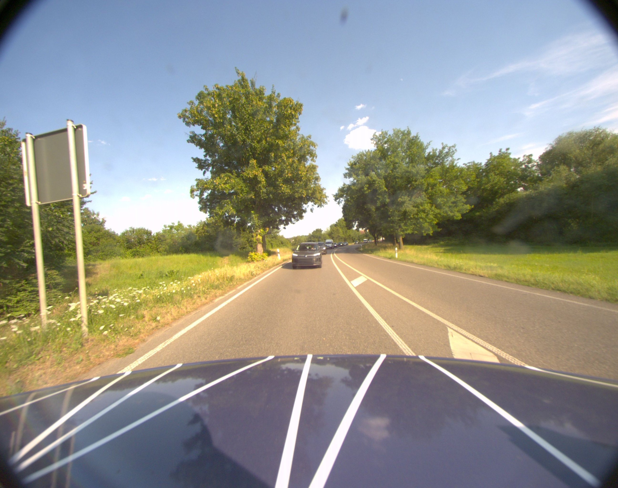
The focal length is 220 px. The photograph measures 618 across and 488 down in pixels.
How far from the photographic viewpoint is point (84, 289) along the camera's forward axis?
30.7 feet

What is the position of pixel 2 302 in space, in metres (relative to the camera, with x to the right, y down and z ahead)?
(-6.85, 1.24, 4.83)

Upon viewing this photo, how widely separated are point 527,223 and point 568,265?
24.0m

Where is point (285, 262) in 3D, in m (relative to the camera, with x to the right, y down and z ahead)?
(-2.11, 1.41, 18.64)

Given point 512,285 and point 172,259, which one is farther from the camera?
point 172,259

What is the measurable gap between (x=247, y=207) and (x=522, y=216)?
39.5m

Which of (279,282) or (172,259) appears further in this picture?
(172,259)

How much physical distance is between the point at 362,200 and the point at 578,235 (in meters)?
25.9

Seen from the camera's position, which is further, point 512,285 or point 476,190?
point 476,190

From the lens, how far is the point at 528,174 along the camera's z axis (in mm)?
41590

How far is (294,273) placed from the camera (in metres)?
12.2

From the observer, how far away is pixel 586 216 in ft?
82.6

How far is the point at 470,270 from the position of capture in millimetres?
10337

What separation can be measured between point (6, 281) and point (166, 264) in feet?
31.7

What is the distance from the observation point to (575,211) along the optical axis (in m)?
26.4

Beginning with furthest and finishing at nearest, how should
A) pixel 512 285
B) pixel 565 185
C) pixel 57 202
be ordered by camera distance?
pixel 565 185, pixel 512 285, pixel 57 202

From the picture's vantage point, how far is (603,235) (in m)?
23.6

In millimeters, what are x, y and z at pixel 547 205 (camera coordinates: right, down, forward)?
(30487, -5213, 27895)

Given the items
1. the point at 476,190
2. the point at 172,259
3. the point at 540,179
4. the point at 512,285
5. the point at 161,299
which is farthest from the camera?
the point at 476,190

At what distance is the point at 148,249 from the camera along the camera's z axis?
85.3 feet

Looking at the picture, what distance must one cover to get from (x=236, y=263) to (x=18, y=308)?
41.7 feet

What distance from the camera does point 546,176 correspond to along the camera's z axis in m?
35.9

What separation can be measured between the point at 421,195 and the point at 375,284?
994 inches
